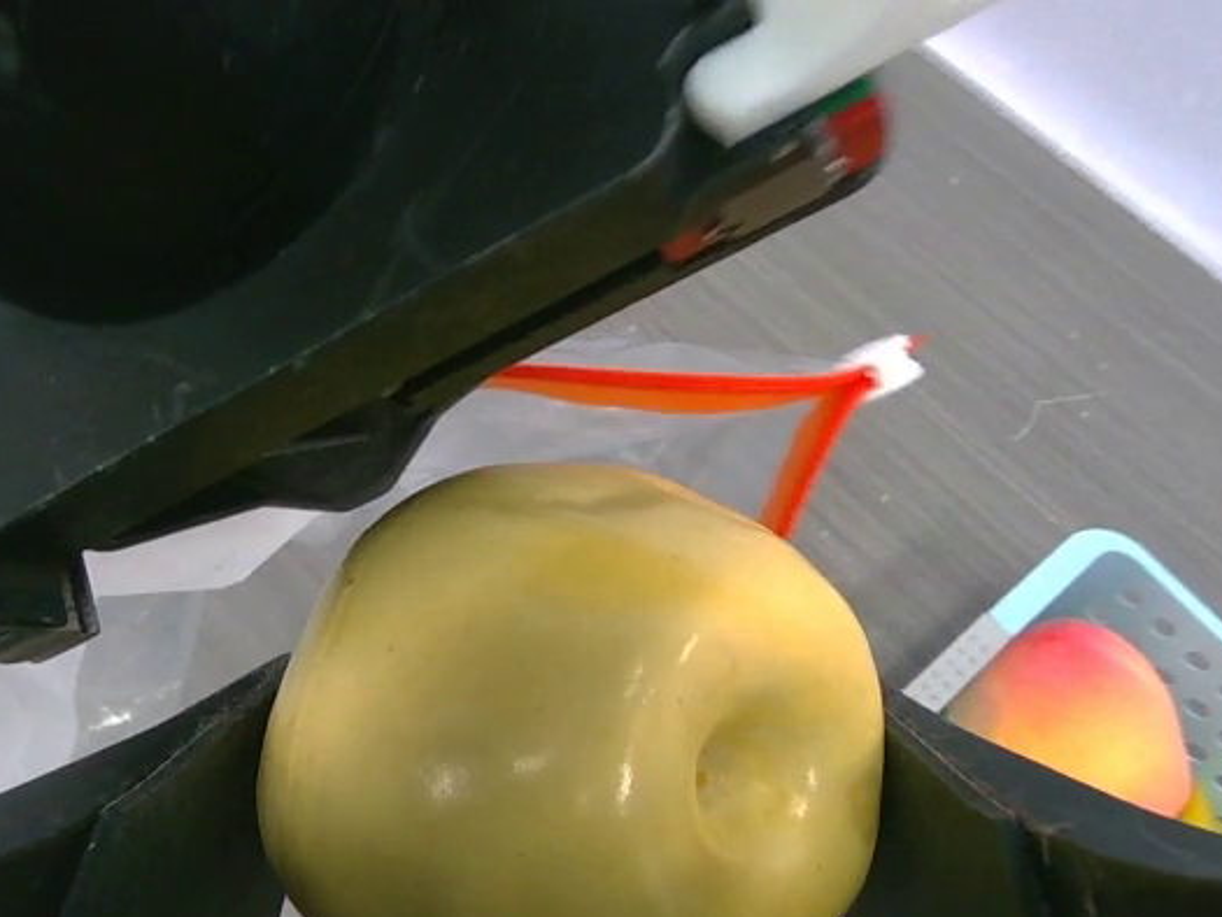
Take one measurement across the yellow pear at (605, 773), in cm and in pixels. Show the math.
Real size ~ 7.1 cm
Edge pixels: (311, 626), (852, 897)
Size in the image = sqrt((852 - 311)**2 + (897 - 626)**2) = 605 px
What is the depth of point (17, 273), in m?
0.067
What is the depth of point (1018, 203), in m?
0.497
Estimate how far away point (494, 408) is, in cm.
38.9
